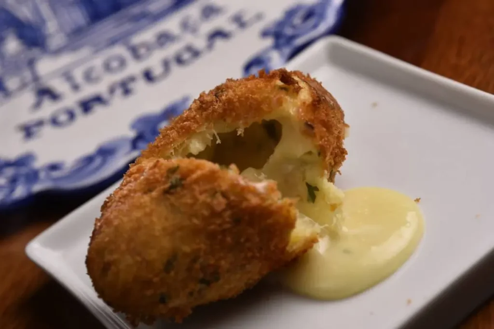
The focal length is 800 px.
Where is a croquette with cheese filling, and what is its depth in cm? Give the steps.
Location: (185, 237)
Edge pixels: (88, 265), (294, 207)
Span in the image = sqrt((294 - 88)^2 + (265 - 207)^2) = 214 px
Real span: about 4.8 cm
Depth = focal length * real span / span in the image = 800 * 4.8 / 214 = 17.9 cm
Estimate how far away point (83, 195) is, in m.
0.248
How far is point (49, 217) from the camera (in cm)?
24.7
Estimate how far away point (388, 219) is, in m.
0.197
